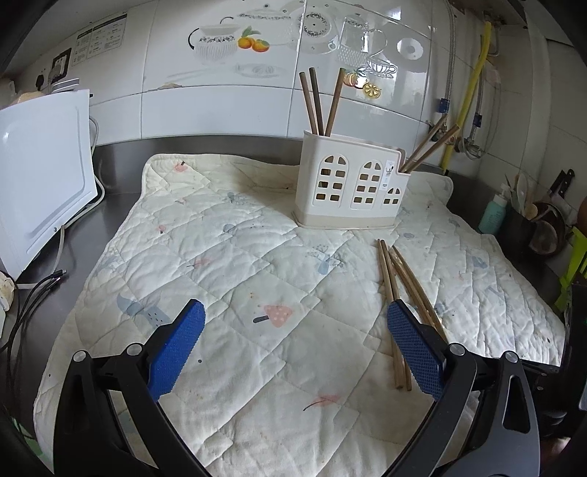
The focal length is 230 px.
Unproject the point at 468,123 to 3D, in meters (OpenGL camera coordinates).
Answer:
(0.496, 0.327, -0.445)

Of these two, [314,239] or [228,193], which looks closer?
[314,239]

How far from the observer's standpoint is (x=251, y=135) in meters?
0.418

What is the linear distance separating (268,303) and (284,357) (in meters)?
0.062

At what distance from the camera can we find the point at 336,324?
0.202 meters

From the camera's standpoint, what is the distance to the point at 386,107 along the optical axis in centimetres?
43.7

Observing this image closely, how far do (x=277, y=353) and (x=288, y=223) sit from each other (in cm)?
22.1

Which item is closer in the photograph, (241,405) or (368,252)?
(241,405)

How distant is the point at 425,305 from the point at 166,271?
304mm

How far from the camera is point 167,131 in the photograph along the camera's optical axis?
38.9 centimetres

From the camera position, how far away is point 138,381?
0.047 m

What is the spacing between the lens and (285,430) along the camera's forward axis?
0.112 m

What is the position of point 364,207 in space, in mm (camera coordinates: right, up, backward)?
(111, 49, -355)

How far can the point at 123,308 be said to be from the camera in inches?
6.57

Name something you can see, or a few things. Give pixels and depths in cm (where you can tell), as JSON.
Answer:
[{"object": "cream utensil holder", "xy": [352, 183], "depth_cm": 32.6}, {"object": "teal bottle", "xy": [493, 216]}, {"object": "quilted cloth", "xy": [228, 256], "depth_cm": 26.6}, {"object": "white appliance", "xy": [40, 175]}]

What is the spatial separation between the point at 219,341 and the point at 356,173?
11.09 inches

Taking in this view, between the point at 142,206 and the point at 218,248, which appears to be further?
the point at 142,206

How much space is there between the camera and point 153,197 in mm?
376
